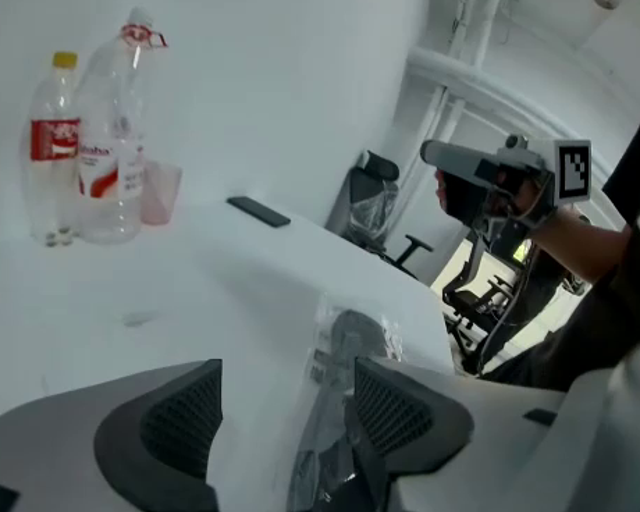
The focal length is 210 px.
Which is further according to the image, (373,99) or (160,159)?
(373,99)

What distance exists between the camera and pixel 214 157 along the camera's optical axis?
1.301 feet

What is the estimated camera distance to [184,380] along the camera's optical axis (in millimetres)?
59

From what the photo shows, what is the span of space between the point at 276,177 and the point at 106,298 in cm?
60.3

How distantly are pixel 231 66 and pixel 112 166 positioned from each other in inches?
11.76

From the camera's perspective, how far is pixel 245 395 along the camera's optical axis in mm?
151

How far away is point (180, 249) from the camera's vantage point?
0.28 meters

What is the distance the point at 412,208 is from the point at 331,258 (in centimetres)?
165.6

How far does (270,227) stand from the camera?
479mm

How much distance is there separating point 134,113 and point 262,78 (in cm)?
29.5

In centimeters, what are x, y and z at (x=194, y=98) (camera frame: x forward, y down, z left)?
(27.4, -27.9, 21.0)

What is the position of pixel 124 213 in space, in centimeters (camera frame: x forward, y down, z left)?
(21.9, -6.2, 27.3)

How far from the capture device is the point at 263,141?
0.51m

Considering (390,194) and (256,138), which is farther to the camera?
(390,194)

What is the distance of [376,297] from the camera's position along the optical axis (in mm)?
397

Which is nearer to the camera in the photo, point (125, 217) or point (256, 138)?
point (125, 217)

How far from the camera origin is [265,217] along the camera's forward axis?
49.8cm
